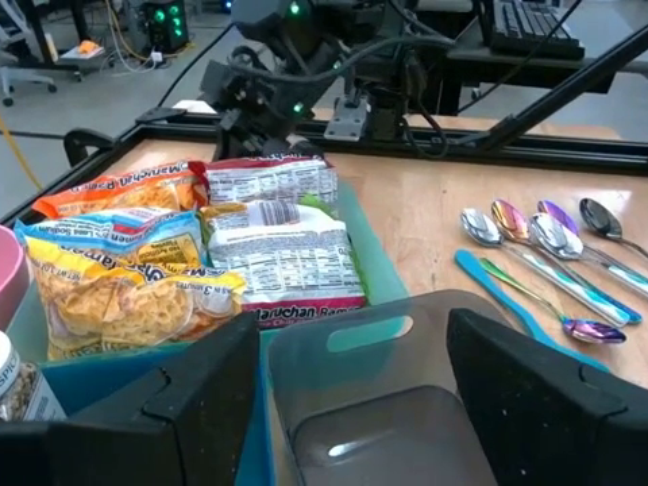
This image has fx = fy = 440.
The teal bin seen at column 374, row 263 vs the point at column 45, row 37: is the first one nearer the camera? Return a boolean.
true

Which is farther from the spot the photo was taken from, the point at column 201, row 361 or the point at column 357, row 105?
the point at column 357, row 105

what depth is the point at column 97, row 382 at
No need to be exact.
roughly 0.24 m

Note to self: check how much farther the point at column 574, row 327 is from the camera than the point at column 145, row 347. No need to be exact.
roughly 0.10 m

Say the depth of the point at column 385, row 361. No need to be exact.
roughly 0.29 m

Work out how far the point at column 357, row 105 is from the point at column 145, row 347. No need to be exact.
roughly 0.53 m

